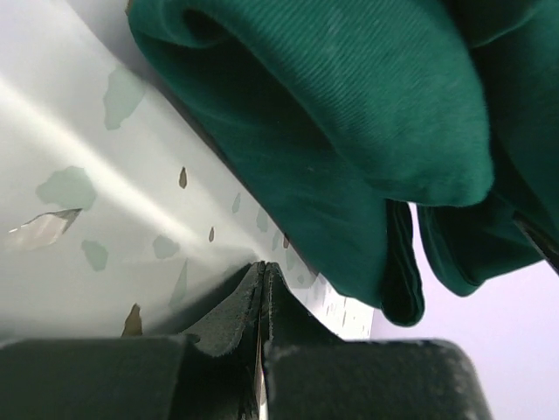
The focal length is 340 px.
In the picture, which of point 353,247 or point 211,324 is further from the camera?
point 353,247

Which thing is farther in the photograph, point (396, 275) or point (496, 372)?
point (496, 372)

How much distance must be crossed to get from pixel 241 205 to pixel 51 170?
7.7 centimetres

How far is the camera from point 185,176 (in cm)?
10.2

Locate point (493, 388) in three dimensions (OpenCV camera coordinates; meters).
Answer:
(0.380, 0.320, 0.616)

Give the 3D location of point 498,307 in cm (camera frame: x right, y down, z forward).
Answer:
(42.7, 18.9, 67.5)

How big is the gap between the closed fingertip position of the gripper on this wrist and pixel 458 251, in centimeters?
14.0

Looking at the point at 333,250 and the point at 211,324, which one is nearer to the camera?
the point at 211,324

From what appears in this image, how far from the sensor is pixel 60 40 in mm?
64

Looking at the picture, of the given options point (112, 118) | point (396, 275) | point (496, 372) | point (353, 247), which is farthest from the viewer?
point (496, 372)

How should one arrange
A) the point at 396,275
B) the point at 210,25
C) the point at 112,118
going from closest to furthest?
the point at 210,25 < the point at 112,118 < the point at 396,275

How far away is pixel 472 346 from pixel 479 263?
553mm

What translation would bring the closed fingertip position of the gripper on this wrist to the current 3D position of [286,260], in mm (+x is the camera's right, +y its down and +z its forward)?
(9, 2, 41)

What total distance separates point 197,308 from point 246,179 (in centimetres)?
5.0

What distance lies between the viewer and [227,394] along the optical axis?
5.1 cm

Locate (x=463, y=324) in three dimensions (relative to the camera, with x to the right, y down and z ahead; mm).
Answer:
(358, 223, 677)

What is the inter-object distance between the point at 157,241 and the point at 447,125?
7.6cm

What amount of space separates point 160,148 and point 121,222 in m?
0.023

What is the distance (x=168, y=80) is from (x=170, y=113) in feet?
0.049

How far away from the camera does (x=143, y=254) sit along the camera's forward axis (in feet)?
0.291

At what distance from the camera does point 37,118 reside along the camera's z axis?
61 mm

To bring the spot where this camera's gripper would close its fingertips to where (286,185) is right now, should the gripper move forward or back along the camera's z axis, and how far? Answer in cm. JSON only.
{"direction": "back", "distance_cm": 2.5}

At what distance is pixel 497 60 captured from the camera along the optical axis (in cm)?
6.8

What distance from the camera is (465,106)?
65 mm

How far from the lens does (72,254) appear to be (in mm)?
70

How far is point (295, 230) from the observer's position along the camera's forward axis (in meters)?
0.171

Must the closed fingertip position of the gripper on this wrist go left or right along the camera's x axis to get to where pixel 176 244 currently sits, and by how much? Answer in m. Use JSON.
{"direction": "left", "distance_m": 0.024}
